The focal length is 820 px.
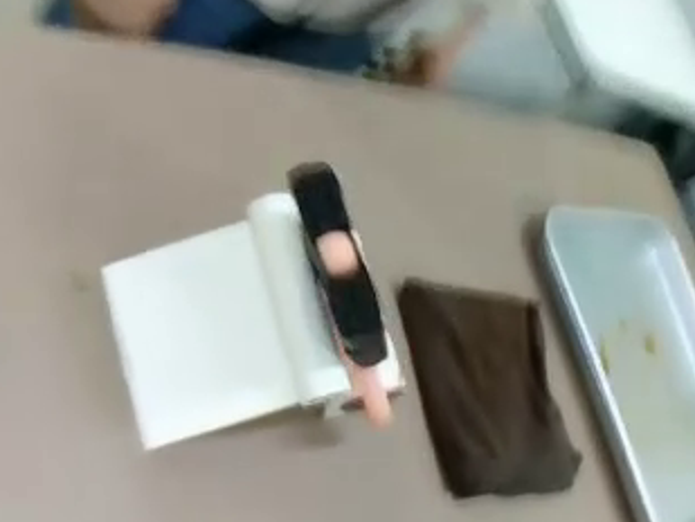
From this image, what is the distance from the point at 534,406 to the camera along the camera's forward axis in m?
0.629

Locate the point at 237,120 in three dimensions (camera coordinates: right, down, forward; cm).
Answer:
(-7.7, -9.8, 55.7)

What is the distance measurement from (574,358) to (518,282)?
0.090 metres

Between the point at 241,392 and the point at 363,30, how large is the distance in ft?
1.459

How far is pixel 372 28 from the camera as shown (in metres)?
0.739

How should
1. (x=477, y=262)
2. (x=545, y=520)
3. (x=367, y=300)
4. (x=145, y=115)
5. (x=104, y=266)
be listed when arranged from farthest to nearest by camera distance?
(x=477, y=262) > (x=545, y=520) > (x=145, y=115) > (x=104, y=266) > (x=367, y=300)

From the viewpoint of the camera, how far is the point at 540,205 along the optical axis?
79.6 cm

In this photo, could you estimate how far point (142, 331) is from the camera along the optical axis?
1.390 feet

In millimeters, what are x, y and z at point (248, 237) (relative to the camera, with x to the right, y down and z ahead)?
(-53, -13, 431)

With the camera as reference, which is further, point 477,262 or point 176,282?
point 477,262

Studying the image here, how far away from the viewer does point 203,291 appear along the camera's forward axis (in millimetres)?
426

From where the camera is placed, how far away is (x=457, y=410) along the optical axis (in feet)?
1.873

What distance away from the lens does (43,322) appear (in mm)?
401

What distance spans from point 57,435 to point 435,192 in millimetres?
400

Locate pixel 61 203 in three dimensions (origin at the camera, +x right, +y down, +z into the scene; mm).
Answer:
(-160, -34, 437)

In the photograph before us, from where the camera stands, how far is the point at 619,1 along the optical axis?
1.336 metres

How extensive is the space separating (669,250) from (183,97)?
648 millimetres

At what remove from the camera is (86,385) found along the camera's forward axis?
0.402m

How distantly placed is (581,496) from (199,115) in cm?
43.3

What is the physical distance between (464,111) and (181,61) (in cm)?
32.3

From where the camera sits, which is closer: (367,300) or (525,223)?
(367,300)

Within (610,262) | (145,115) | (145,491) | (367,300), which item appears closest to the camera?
(367,300)

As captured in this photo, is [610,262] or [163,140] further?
[610,262]
